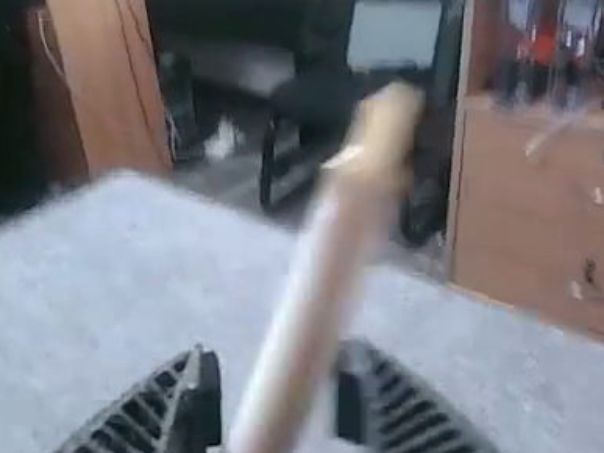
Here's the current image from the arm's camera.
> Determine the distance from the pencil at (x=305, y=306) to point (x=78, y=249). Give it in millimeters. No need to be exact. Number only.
558
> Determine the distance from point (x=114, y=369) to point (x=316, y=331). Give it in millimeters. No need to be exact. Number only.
409
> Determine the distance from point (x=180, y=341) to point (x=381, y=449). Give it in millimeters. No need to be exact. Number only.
434
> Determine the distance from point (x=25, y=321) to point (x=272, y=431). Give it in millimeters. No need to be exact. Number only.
480
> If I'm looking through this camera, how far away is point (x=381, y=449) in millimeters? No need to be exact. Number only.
99
